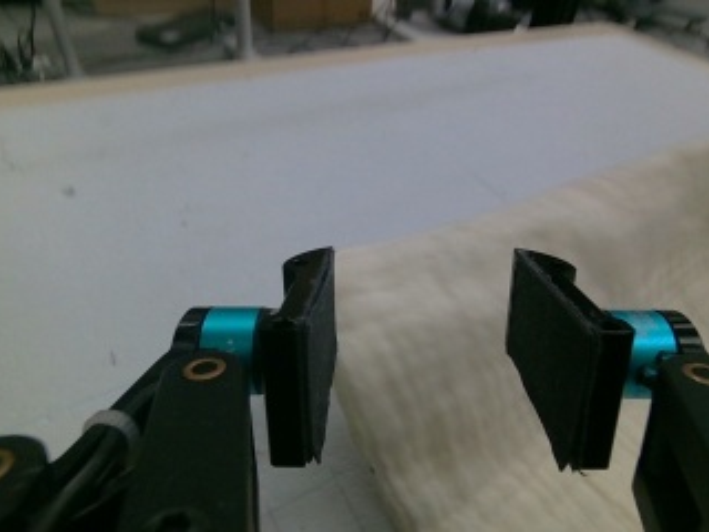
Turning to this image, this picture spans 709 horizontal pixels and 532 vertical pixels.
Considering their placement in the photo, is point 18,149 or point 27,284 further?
point 18,149

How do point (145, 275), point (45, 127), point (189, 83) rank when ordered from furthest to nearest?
point (189, 83), point (45, 127), point (145, 275)

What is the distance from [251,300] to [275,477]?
69 millimetres

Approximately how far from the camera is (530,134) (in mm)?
302

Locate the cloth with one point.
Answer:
(592, 289)

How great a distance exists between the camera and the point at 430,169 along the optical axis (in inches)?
10.32

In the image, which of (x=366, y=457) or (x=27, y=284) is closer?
(x=366, y=457)

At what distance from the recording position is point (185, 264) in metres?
0.196

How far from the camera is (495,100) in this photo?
0.334 meters

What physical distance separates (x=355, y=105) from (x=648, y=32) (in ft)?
10.458

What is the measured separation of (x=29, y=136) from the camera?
256 mm

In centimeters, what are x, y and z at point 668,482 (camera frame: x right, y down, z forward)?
(4.4, 3.0, 6.5)

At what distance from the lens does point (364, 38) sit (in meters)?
2.232

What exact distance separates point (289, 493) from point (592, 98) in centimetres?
34.9

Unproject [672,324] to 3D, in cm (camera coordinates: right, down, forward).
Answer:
(5.1, 0.9, 7.5)

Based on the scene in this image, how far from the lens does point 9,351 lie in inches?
6.38

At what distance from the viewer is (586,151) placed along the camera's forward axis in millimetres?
290

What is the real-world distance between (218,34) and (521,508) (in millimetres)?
2273
